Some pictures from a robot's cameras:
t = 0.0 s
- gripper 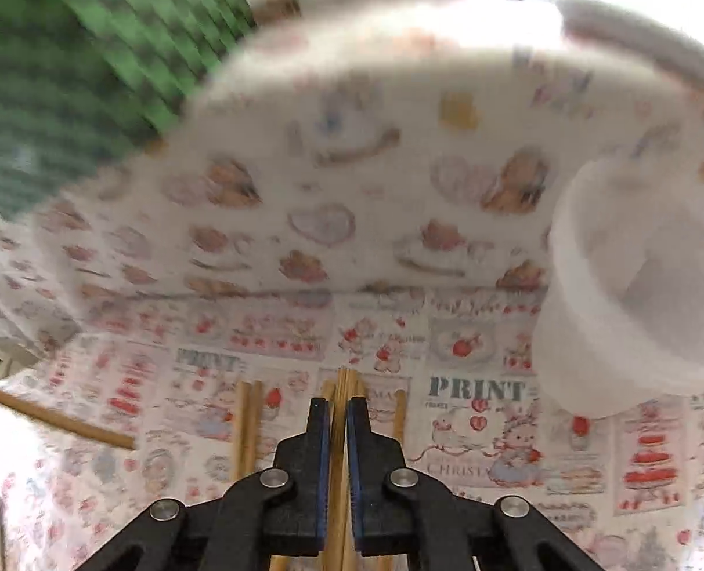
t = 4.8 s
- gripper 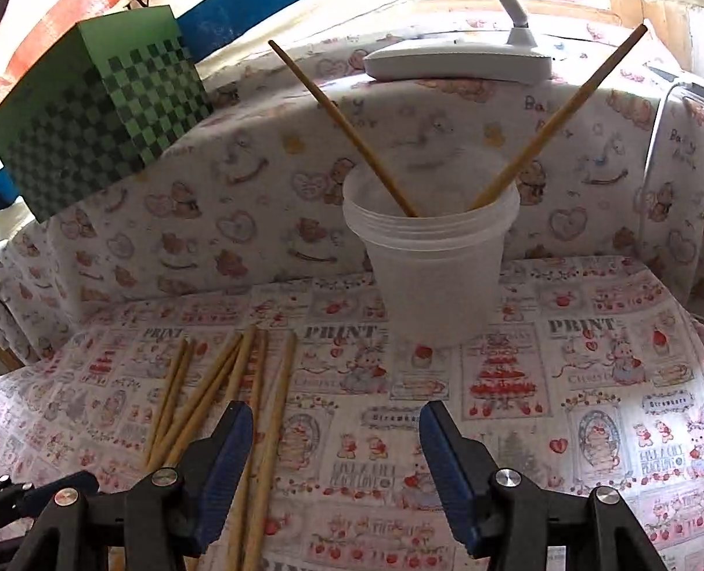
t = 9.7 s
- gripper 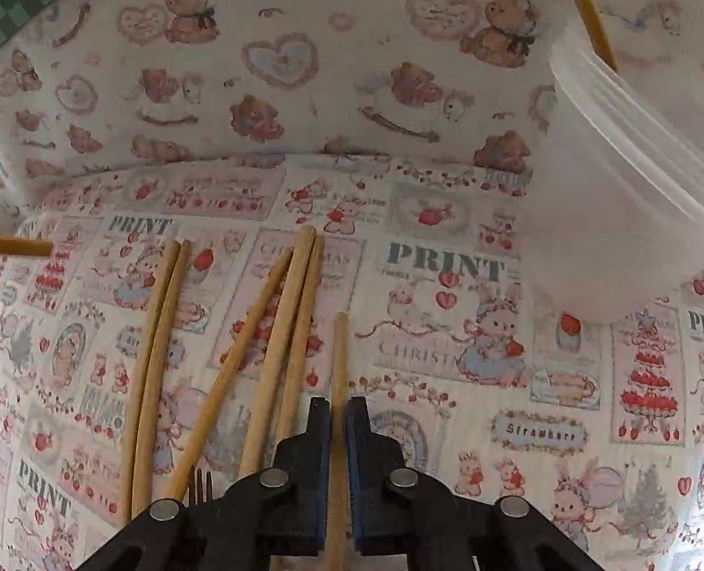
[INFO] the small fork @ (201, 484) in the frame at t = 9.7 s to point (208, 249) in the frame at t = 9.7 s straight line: 11.2 cm
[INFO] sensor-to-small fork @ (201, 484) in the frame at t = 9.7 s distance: 11.5 cm
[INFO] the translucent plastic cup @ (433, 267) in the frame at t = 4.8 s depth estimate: 17.2 cm
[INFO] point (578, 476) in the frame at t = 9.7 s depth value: 10.5 cm
